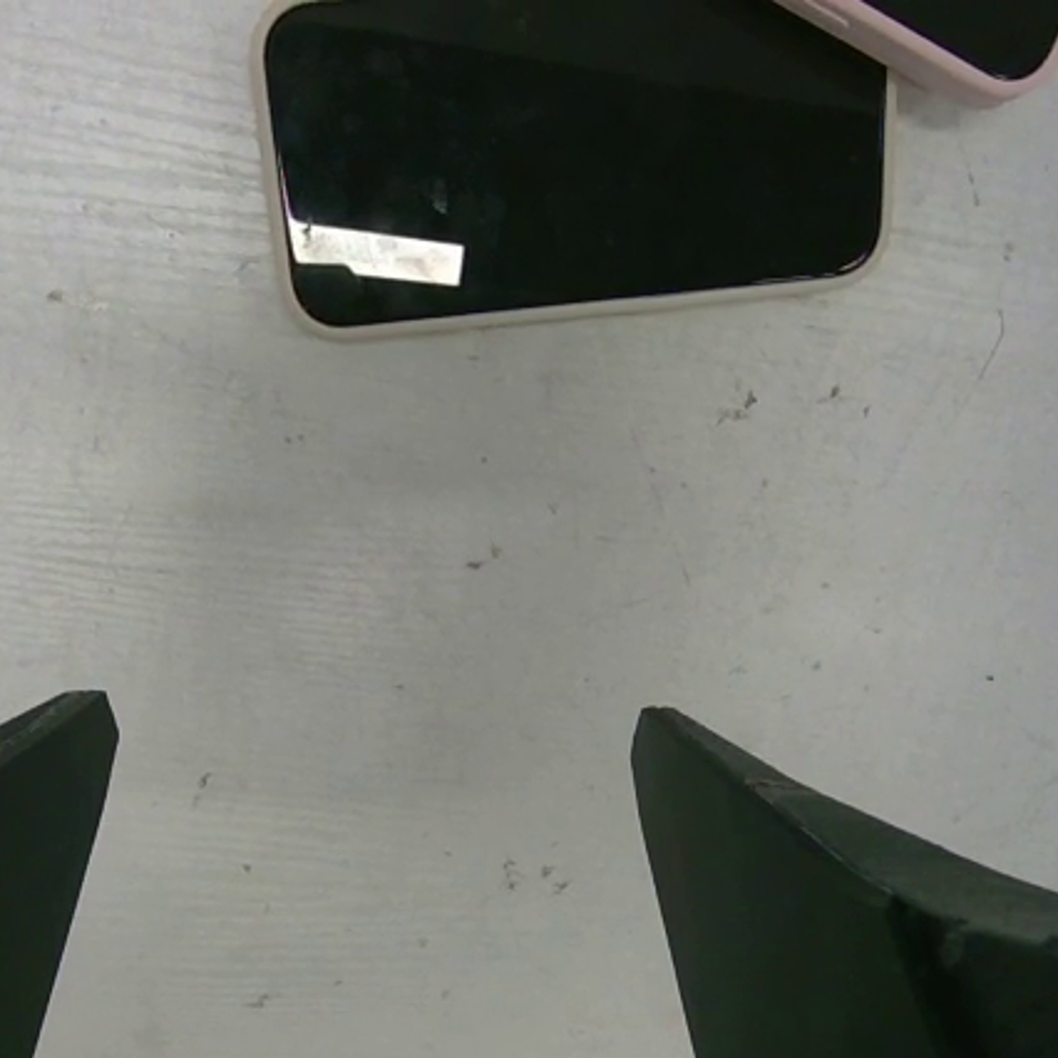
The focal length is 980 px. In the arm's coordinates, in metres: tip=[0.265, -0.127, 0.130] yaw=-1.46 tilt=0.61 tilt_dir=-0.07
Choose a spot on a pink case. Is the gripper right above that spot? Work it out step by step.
Pink case: pixel (885, 43)
Spot straight below the gripper: (334, 551)
Offset right in the picture ~ 0.123 m
Offset up in the picture ~ 0.118 m
Picture right, in the arm's axes = (cos(yaw), sin(yaw)) = (cos(-1.46), sin(-1.46)) = (0.111, -0.994)
Picture up, in the arm's axes = (-sin(yaw), cos(yaw)) = (0.994, 0.111)
Move = offset right * picture right + offset up * picture up = 0.123 * (0.111, -0.994) + 0.118 * (0.994, 0.111) = (0.131, -0.109) m
New position = tip + move = (0.265, -0.127) + (0.131, -0.109) = (0.396, -0.236) m
Length of the move = sqrt(0.131**2 + (-0.109)**2) = 0.170 m
Lined up (within 0.02 m)? 0.170 >= 0.02, so no
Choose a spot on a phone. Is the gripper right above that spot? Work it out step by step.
Phone: pixel (483, 162)
Spot straight below the gripper: (334, 551)
Offset right in the picture ~ 0.036 m
Offset up in the picture ~ 0.094 m
Picture right, in the arm's axes = (cos(yaw), sin(yaw)) = (cos(-1.46), sin(-1.46)) = (0.111, -0.994)
Picture up, in the arm's axes = (-sin(yaw), cos(yaw)) = (0.994, 0.111)
Move = offset right * picture right + offset up * picture up = 0.036 * (0.111, -0.994) + 0.094 * (0.994, 0.111) = (0.097, -0.025) m
New position = tip + move = (0.265, -0.127) + (0.097, -0.025) = (0.362, -0.152) m
Length of the move = sqrt(0.097**2 + (-0.025)**2) = 0.100 m
Lined up (within 0.02 m)? 0.100 >= 0.02, so no
